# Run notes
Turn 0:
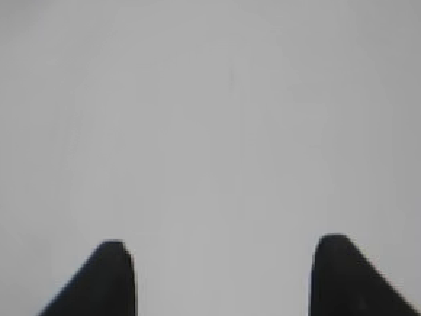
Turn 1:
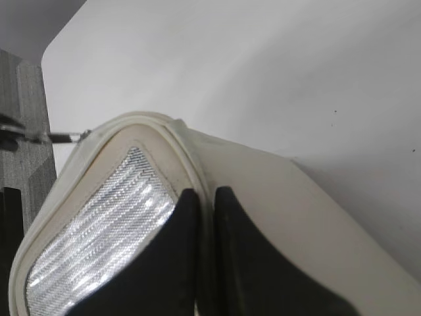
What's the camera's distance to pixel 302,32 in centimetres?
27.0 centimeters.
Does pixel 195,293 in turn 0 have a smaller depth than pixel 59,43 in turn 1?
Yes.
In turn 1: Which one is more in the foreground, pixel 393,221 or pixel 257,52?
Pixel 393,221.
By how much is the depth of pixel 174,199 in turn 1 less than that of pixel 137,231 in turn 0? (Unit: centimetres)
23.8 centimeters.
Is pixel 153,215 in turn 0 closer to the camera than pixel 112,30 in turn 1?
Yes.
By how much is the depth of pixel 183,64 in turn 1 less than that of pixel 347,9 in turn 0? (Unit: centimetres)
11.2 centimeters.
